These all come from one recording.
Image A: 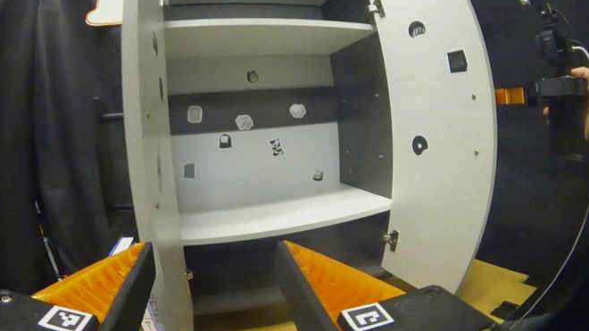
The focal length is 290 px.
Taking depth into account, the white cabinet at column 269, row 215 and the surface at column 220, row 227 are 11.3 centimeters apart.
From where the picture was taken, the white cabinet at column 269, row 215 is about 60.9 centimeters away.
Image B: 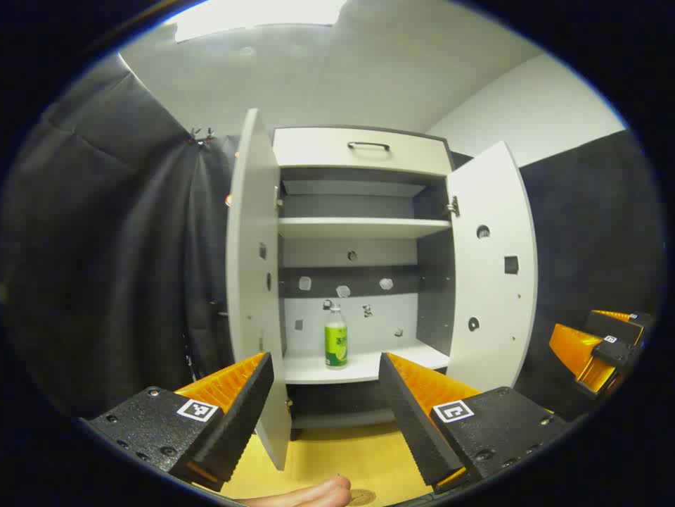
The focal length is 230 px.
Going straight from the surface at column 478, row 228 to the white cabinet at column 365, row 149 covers 36.4 centimeters.
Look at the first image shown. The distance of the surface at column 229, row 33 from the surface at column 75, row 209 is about 72.5 centimeters.
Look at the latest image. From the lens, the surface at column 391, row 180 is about 61.6 centimeters away.
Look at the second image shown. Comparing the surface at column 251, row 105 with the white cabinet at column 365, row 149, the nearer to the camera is the white cabinet at column 365, row 149.
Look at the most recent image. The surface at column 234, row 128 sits 193.0 centimeters from the camera.
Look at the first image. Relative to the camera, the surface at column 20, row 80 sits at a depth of 46.5 centimeters.
